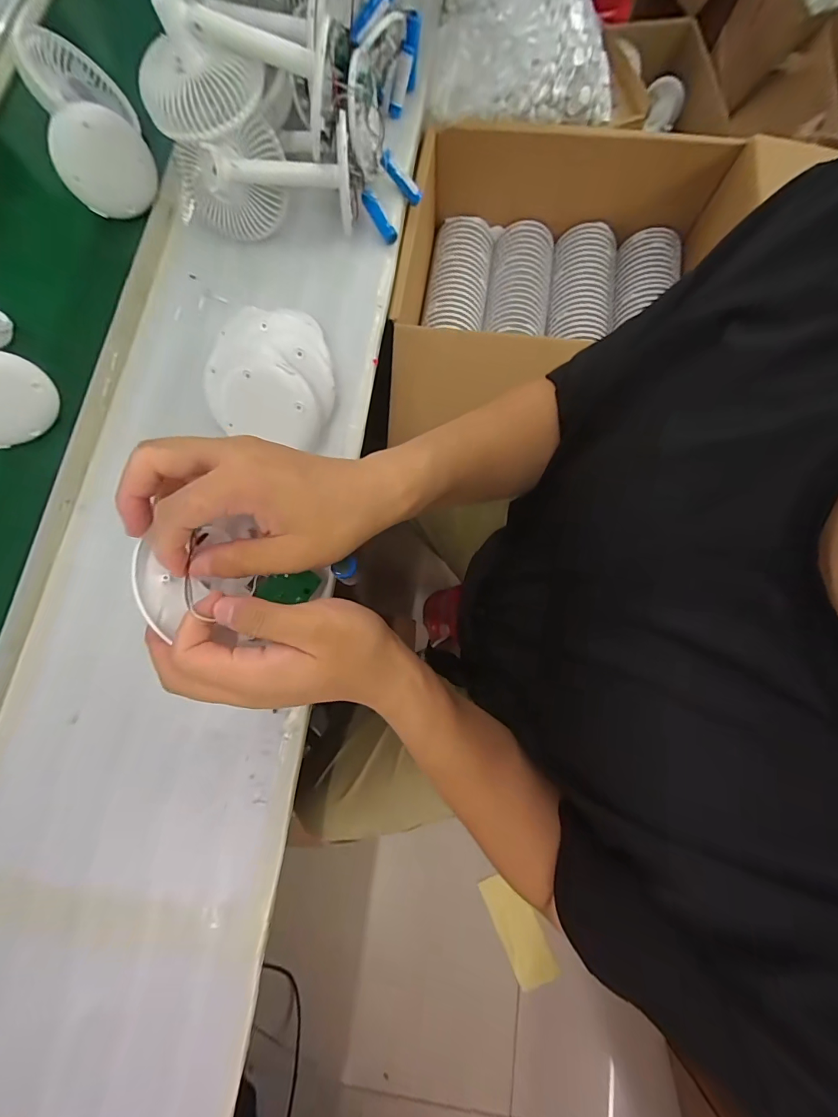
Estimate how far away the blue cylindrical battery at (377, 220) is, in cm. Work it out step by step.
Edge pixels: (362, 191), (394, 242)
True span ≈ 7.8 cm
Apparent span = √((394 − 362)² + (242 − 191)²) = 60 px
Focal length ≈ 410 px
Distance from the camera = focal length × true span / apparent span = 410 × 7.8 / 60 = 53.3 cm
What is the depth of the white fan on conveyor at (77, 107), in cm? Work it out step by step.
Edge pixels: (40, 25), (116, 220)
True span ≈ 27.6 cm
Apparent span = √((116 − 40)² + (220 − 25)²) = 209 px
Distance from the camera = focal length × true span / apparent span = 410 × 27.6 / 209 = 54.1 cm
